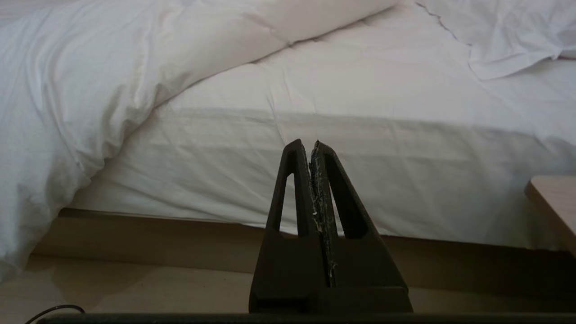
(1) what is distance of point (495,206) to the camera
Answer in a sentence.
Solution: Measured from the camera, point (495,206) is 46.6cm away.
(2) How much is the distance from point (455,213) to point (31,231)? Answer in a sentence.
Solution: Going straight from point (455,213) to point (31,231) covers 72.0cm.
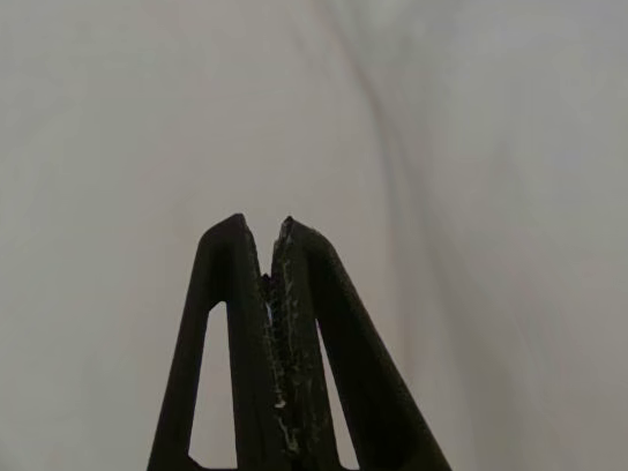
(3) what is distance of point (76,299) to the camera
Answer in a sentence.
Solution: Measured from the camera, point (76,299) is 27.1cm away.
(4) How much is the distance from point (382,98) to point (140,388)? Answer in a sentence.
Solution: Going straight from point (382,98) to point (140,388) covers 14.4cm.
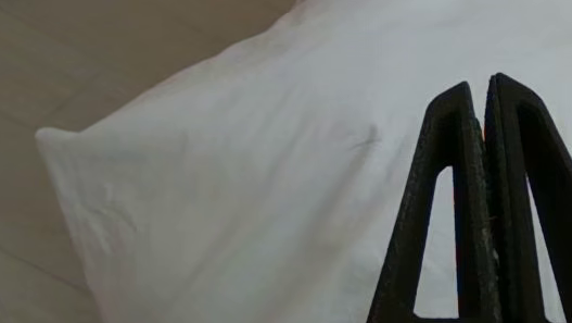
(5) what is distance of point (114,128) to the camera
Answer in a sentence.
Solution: Measured from the camera, point (114,128) is 64.0cm away.
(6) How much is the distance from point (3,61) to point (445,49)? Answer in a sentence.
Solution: Going straight from point (3,61) to point (445,49) covers 91.2cm.
